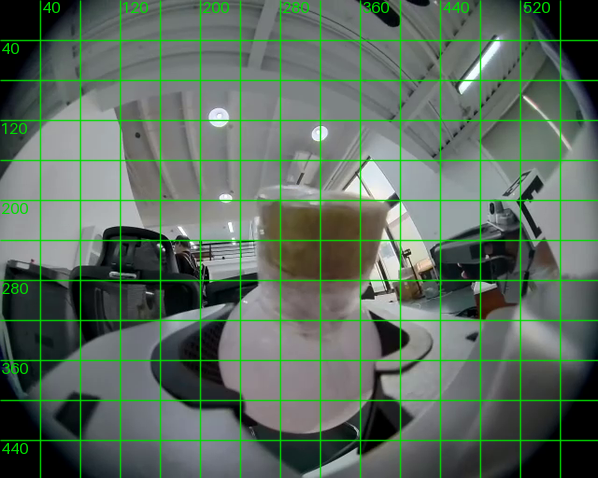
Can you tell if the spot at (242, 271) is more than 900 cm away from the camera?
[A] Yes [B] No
B
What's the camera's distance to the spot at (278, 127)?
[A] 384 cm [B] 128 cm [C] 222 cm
A
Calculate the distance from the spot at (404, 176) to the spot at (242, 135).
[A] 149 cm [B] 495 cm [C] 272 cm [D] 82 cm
B
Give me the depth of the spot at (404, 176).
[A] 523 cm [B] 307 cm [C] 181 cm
B
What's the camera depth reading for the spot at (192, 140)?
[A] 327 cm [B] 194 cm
A
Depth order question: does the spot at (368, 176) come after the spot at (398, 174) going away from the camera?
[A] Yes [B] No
A
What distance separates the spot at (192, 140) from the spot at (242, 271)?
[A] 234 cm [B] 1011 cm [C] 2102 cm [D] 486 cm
D
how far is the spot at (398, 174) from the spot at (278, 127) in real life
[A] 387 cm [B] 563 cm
A
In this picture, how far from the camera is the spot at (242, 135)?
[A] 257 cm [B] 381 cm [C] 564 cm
B
